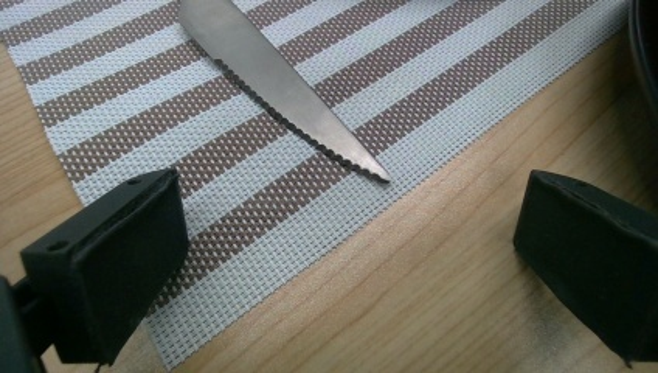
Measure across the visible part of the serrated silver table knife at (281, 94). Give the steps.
True size ≈ 1.7 cm
Endpoints: (266, 109), (300, 77)
Size in pixels = √((300 − 266)² + (109 − 77)²) = 47 px
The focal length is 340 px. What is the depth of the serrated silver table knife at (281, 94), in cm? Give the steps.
Depth = focal length × true size / size in pixels = 340 × 1.7 / 47 = 12.3 cm
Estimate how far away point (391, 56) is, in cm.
12.2
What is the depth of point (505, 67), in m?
0.12
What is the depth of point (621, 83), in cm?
11.9
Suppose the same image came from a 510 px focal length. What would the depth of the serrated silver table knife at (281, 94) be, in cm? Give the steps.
Depth = focal length × true size / size in pixels = 510 × 1.7 / 47 = 18.4 cm
